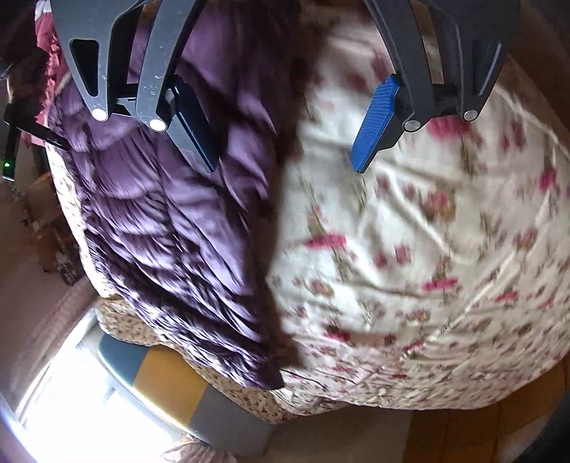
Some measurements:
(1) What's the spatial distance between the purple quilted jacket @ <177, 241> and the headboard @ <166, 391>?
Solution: Looks like 109.6 cm.
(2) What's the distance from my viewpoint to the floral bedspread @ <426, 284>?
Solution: That's 14.6 cm.
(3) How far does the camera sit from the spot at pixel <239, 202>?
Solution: The depth is 14.2 cm.
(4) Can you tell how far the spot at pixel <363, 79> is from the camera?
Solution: Its depth is about 9.5 cm.
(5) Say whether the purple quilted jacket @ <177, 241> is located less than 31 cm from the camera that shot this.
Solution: Yes
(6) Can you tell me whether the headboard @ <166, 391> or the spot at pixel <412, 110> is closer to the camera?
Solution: Looks like the spot at pixel <412, 110>.
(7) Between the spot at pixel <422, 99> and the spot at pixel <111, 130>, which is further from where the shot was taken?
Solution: Looks like the spot at pixel <111, 130>.
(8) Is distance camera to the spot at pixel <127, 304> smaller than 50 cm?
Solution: No
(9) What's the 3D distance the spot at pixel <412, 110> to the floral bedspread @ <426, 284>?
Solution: 14.1 cm
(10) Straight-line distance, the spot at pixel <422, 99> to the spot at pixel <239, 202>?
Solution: I'd say 11.9 cm.
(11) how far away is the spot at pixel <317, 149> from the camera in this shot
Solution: The camera is 12.5 cm from the spot at pixel <317, 149>.
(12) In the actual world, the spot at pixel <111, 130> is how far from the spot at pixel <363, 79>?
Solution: Roughly 20.5 cm in a straight line.
